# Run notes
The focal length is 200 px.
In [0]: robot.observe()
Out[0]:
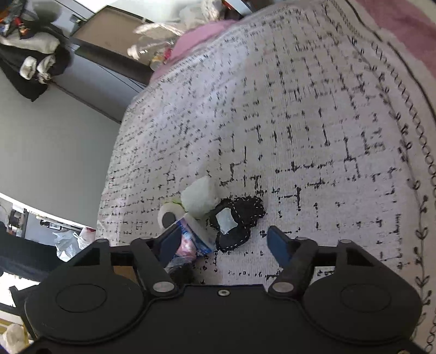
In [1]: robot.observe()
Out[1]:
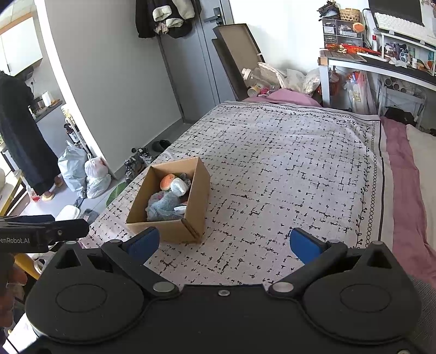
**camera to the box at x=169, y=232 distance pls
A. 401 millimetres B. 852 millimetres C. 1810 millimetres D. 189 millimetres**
A

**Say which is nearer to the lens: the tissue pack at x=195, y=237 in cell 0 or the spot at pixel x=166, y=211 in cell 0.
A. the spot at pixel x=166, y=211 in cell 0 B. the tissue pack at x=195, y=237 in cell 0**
B

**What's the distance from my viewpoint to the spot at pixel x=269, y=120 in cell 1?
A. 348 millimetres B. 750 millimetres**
B

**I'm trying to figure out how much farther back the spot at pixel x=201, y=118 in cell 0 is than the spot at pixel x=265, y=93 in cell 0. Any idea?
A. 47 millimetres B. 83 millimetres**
B

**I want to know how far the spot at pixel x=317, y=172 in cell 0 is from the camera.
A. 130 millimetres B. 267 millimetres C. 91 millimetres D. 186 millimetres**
D

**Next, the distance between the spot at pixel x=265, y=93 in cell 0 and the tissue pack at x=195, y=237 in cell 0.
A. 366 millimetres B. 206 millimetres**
B

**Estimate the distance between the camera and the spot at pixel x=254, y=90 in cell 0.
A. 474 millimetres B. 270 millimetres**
B

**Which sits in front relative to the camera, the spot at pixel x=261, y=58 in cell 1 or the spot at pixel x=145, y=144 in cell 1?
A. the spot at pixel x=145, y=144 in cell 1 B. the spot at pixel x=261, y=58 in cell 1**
B

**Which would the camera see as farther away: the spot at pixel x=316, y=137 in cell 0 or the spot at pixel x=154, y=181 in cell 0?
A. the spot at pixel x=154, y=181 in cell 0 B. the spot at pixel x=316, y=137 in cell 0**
A

